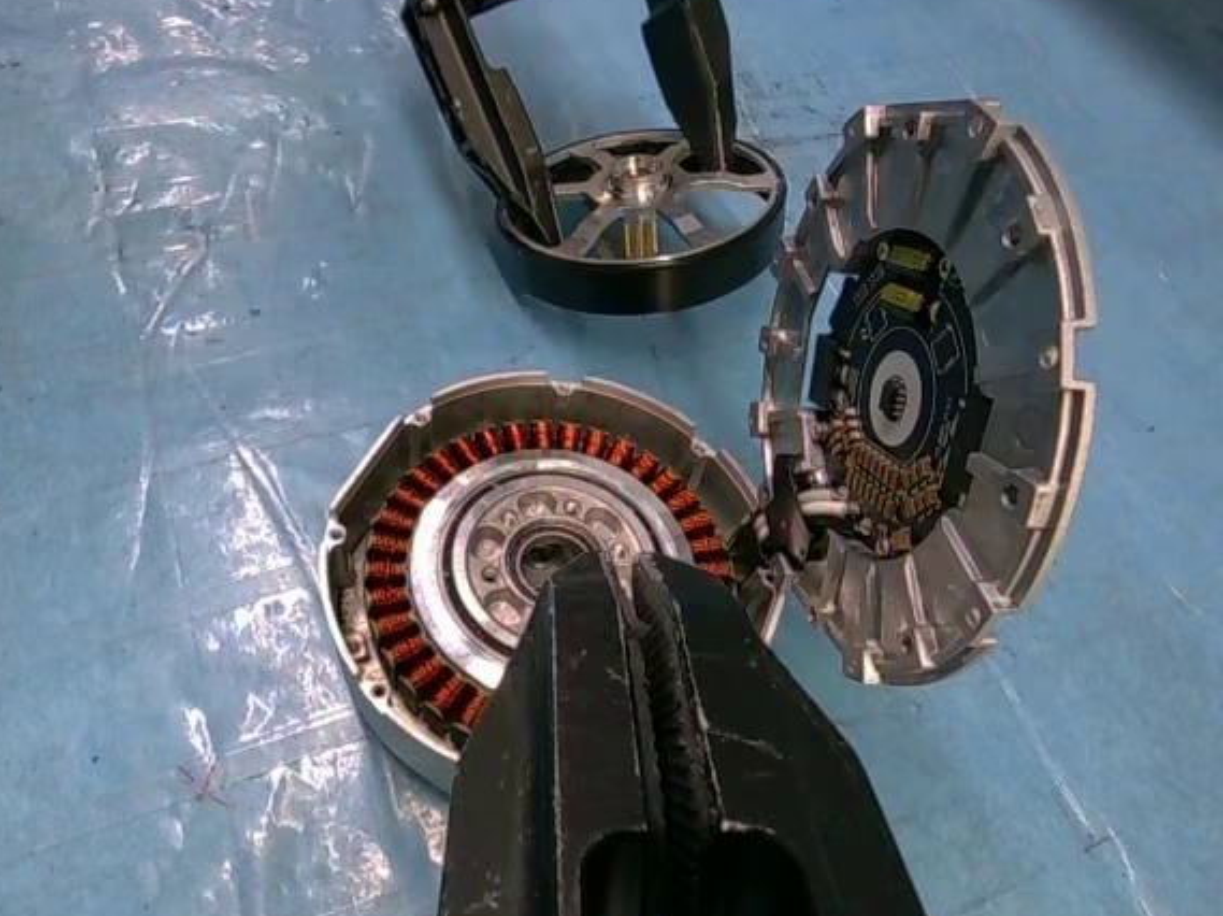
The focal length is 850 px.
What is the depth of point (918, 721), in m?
0.193
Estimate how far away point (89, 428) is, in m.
0.211
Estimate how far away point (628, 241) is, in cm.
23.7
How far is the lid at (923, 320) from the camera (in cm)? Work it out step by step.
True size ~ 8.7 cm
Endpoints: (923, 104), (923, 680)
Size in pixels = 680 - 104 = 576 px
Depth = focal length * true size / size in pixels = 850 * 8.7 / 576 = 12.8 cm
